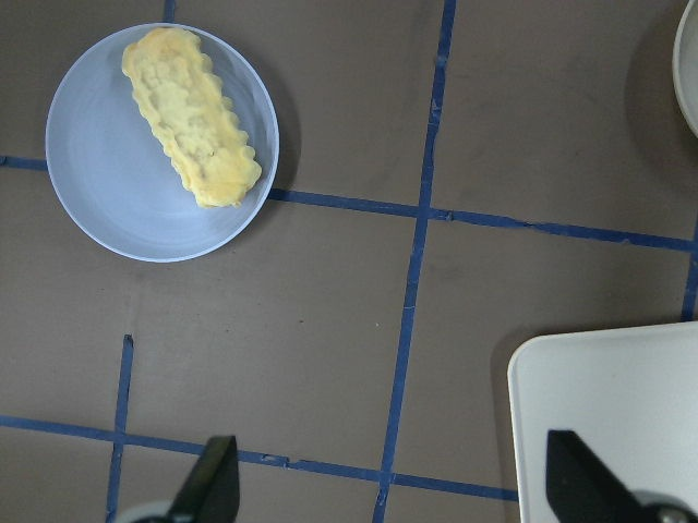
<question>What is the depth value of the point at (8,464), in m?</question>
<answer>~0.467 metres</answer>
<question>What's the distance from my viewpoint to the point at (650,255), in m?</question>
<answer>~0.431 metres</answer>
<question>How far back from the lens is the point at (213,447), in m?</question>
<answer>~0.137 metres</answer>
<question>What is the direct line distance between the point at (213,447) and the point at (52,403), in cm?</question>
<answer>~41.0 centimetres</answer>
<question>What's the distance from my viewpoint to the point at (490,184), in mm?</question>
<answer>~435 millimetres</answer>
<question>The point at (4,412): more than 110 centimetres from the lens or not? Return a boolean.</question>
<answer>False</answer>
